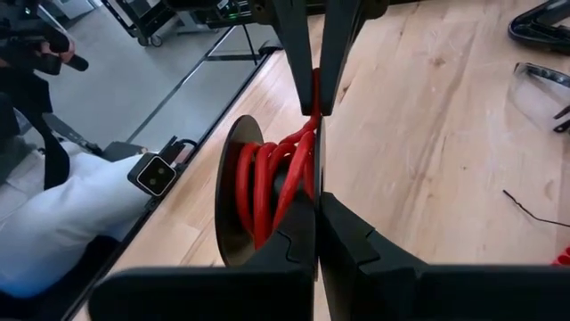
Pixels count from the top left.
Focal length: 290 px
From where this photo was taken, how far away is the spot at pixel (64, 83)?
3753 millimeters

Okay, the spot at pixel (521, 229) versus the spot at pixel (216, 53): which one's closer to the camera?
the spot at pixel (521, 229)

Can you tell if the spot at pixel (130, 190) is closer to the camera than the spot at pixel (278, 249)? (yes/no)
no

Say the depth of the spot at pixel (415, 71).
363 millimeters

